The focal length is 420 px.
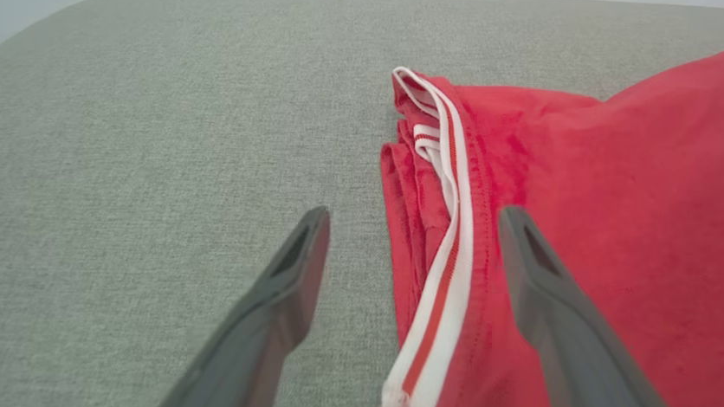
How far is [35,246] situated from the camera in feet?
0.614

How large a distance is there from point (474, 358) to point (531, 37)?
0.264m

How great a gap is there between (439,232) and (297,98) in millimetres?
131

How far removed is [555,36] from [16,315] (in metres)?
0.359

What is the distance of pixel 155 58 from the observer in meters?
0.296

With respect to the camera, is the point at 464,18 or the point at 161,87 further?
the point at 464,18

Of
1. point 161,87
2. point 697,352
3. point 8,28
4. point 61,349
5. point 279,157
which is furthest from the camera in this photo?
point 8,28

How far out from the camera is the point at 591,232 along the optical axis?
15.3 cm

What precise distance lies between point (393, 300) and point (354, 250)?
1.08 inches

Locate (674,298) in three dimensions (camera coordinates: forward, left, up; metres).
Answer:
(0.137, -0.113, -0.035)

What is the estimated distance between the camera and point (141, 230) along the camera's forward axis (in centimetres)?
18.9

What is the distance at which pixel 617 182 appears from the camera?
163mm

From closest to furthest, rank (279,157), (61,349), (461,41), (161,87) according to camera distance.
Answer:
(61,349)
(279,157)
(161,87)
(461,41)

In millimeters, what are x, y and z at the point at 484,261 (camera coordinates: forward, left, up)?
(149, -45, -21)

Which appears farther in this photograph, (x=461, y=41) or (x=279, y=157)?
(x=461, y=41)

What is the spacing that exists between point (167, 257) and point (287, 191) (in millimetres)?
56

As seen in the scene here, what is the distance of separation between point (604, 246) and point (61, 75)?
336 millimetres

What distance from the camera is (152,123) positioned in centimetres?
23.8

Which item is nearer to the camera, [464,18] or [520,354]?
[520,354]

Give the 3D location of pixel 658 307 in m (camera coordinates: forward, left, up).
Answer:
(0.136, -0.106, -0.038)

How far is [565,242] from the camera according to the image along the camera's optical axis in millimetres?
152

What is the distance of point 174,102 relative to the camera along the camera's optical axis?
9.90 inches

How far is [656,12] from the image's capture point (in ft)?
1.165
